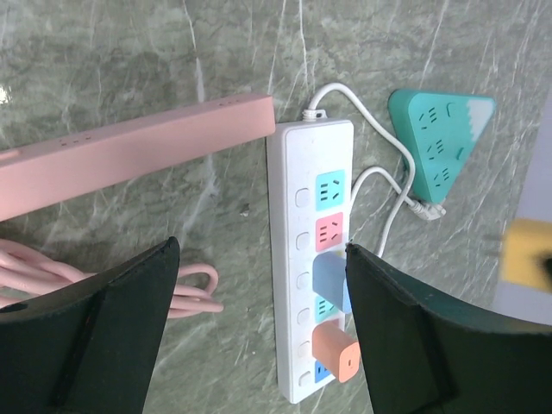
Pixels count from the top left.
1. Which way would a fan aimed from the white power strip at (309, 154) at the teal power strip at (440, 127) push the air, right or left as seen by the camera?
right
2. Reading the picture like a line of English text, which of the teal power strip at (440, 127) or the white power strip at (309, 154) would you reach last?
the teal power strip
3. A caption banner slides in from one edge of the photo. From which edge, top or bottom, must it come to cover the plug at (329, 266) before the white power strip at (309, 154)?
bottom
